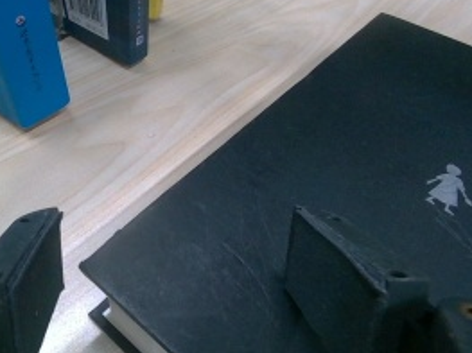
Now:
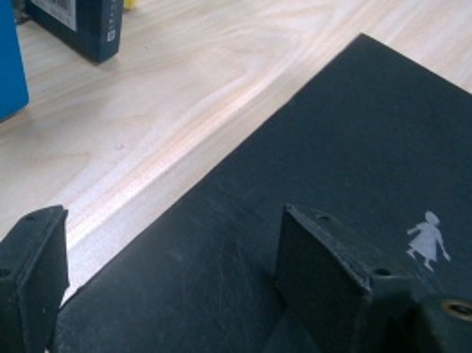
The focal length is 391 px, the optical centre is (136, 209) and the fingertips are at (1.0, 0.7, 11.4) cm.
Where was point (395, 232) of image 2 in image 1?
[413, 181]
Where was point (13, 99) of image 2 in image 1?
[56, 98]
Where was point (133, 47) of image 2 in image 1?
[161, 51]
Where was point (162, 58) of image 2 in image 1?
[188, 58]
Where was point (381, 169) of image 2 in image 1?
[399, 129]
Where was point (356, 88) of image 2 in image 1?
[373, 61]
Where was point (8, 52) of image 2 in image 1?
[50, 57]
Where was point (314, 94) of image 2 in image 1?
[331, 68]
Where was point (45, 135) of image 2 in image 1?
[85, 129]
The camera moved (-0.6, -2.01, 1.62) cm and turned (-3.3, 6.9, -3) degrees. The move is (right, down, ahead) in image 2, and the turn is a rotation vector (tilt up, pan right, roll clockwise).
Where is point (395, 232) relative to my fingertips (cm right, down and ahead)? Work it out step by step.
Match in image 1: (413, 181)
Lens distortion: small
With the camera's turn undone = (413, 181) rotated by (3.3, -6.9, 3) degrees = (350, 174)
Parallax in y = 174 - 232 = -58 px
Pixels from centre = 174 - 209 = -35 px
Depth = (focal length * move down - pixels from centre * move ahead) / parallax = (391 * (-2.01) - (-35) * 1.62) / (-58) = (-785.91 - (-56.7)) / (-58) = -729.21 / (-58) = 12.6 cm
Right of the camera = (x - centre x) * depth / focal length = (395 - 136) * 12.6 / 391 = 8.3 cm
Down from the camera = (y - centre y) * depth / focal length = (232 - 209) * 12.6 / 391 = 0.7 cm
From the fingertips = (right, down, depth) - fingertips = (8.3, 0.7, 12.6) - (1.0, 0.7, 11.4) = (7.3, 0.0, 1.2) cm
Between the fingers? no
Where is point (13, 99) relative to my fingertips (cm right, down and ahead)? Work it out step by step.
Match in image 1: (56, 98)
Lens distortion: small
With the camera's turn undone = (56, 98) rotated by (3.3, -6.9, 3) degrees = (10, 64)
Parallax in y = 64 - 99 = -35 px
Pixels from centre = 64 - 209 = -145 px
Depth = (focal length * move down - pixels from centre * move ahead) / parallax = (391 * (-2.01) - (-145) * 1.62) / (-35) = (-785.91 - (-234.9)) / (-35) = -551.01 / (-35) = 15.7 cm
Right of the camera = (x - centre x) * depth / focal length = (13 - 136) * 15.7 / 391 = -4.9 cm
Down from the camera = (y - centre y) * depth / focal length = (99 - 209) * 15.7 / 391 = -4.4 cm
From the fingertips = (right, down, depth) - fingertips = (-4.9, -4.4, 15.7) - (1.0, 0.7, 11.4) = (-5.9, -5.1, 4.3) cm
Between the fingers? no
